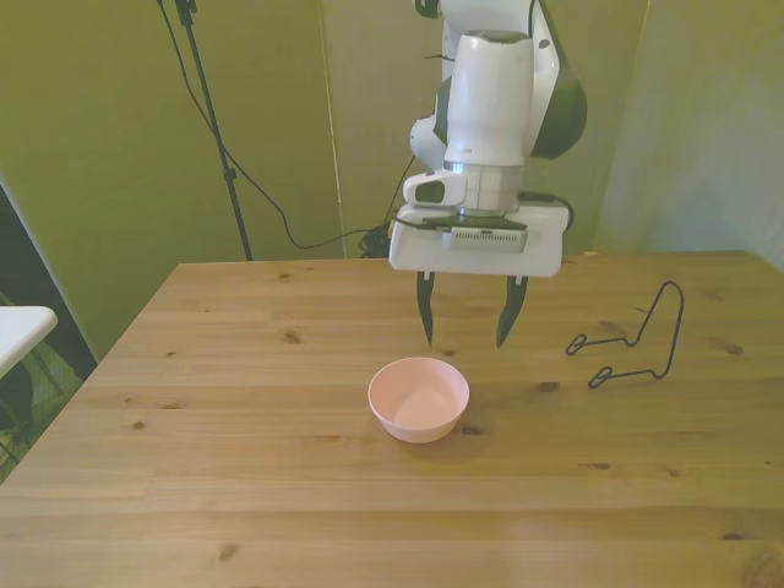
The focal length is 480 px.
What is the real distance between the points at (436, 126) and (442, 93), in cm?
3.6
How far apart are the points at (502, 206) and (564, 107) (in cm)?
14.6
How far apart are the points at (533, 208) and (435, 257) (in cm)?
12.3
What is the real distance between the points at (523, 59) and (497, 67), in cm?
2.9
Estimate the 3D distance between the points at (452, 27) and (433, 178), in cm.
31.5
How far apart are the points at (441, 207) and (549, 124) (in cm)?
16.4
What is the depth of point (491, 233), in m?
0.55
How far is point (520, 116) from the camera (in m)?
0.49
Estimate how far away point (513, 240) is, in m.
0.55
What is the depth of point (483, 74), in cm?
47.0
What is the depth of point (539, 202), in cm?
54.7
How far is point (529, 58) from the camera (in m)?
0.48
